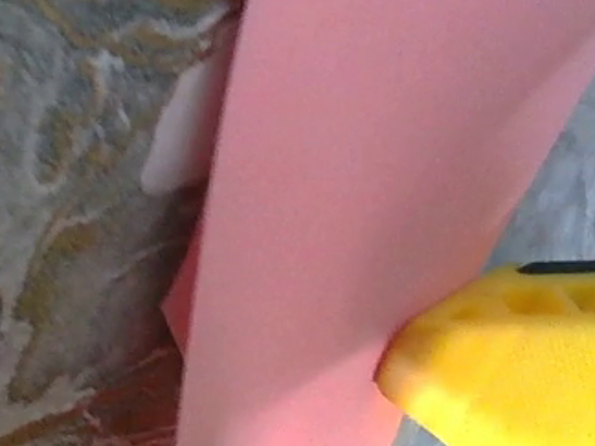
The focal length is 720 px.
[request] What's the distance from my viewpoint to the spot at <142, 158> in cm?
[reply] 6.6 cm
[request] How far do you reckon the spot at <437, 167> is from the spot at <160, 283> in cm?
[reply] 5.9 cm
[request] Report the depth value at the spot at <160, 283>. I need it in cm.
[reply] 7.5 cm
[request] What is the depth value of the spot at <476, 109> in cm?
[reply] 12.3 cm
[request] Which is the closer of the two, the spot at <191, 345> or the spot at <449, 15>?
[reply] the spot at <191, 345>
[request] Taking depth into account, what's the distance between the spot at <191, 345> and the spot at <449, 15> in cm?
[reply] 5.6 cm
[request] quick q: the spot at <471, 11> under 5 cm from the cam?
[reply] no
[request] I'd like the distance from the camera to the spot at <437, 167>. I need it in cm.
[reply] 11.9 cm
